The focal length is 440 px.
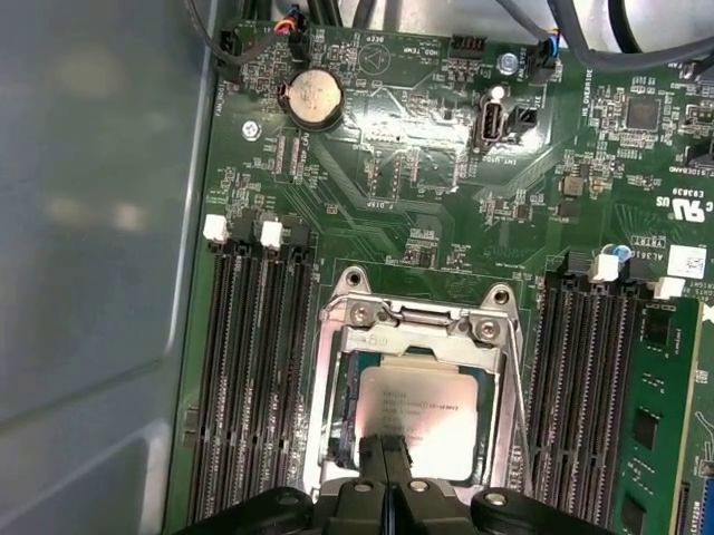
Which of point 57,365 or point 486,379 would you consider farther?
point 486,379

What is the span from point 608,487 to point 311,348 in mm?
120

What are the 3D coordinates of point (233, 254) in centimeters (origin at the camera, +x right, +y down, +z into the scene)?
(-4.5, -0.6, 16.5)

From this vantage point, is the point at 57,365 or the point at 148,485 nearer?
the point at 57,365

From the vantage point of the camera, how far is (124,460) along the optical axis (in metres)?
0.147

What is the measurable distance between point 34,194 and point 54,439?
61 mm

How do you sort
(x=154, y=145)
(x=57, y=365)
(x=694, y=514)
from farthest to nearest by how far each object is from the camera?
(x=694, y=514), (x=154, y=145), (x=57, y=365)

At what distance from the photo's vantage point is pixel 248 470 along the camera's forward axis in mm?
170

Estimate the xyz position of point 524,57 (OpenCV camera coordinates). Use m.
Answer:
(0.064, -0.081, 0.165)

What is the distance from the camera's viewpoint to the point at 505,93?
0.166m

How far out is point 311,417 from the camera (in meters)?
0.168

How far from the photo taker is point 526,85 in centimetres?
16.6

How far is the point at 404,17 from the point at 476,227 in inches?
3.70

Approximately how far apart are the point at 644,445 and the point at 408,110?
143mm

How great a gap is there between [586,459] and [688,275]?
78 millimetres

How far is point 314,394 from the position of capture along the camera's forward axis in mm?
168

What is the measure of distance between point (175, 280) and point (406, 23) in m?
0.139

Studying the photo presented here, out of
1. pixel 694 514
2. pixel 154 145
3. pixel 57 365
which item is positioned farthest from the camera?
pixel 694 514

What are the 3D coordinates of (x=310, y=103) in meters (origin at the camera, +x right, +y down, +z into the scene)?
(-0.016, -0.063, 0.164)

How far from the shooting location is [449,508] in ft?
0.321

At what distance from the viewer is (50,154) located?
0.320 ft

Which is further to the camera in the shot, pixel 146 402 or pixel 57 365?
pixel 146 402

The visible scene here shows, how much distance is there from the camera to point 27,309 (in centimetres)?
9.6
